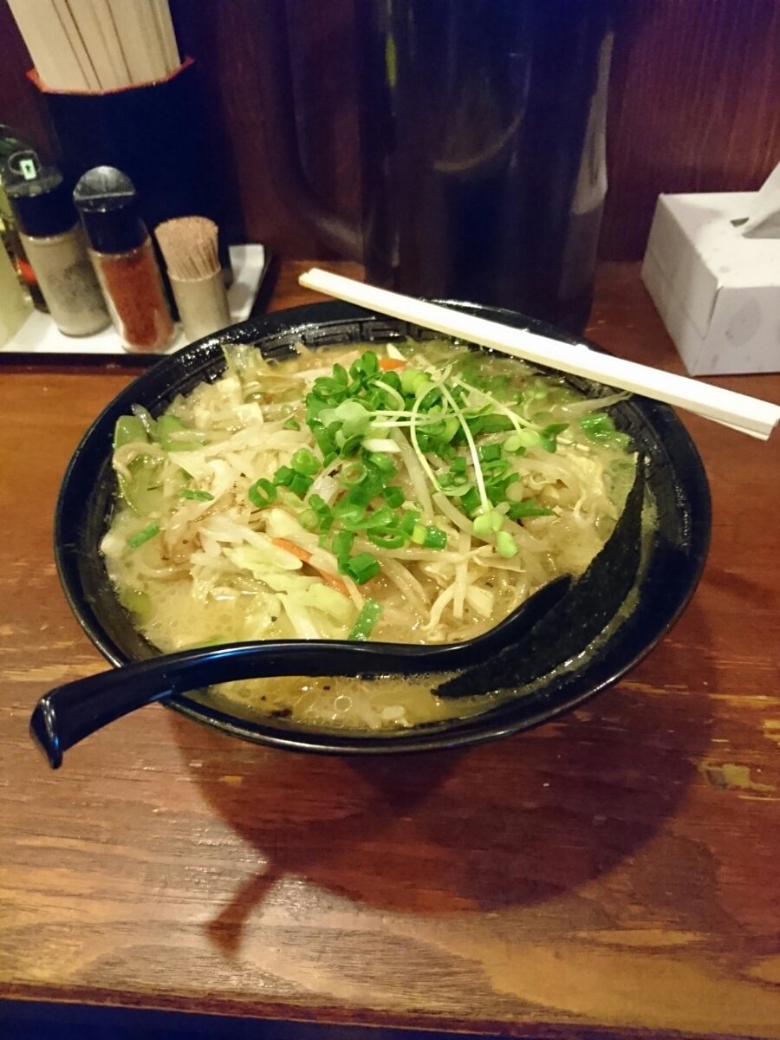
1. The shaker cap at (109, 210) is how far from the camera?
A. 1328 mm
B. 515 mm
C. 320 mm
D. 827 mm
B
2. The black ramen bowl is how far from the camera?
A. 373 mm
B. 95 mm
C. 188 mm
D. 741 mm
A
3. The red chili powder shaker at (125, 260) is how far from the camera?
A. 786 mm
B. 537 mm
B
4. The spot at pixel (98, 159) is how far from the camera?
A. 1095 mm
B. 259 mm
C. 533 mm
C
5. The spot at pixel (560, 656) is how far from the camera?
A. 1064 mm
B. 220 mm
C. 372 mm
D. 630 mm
C
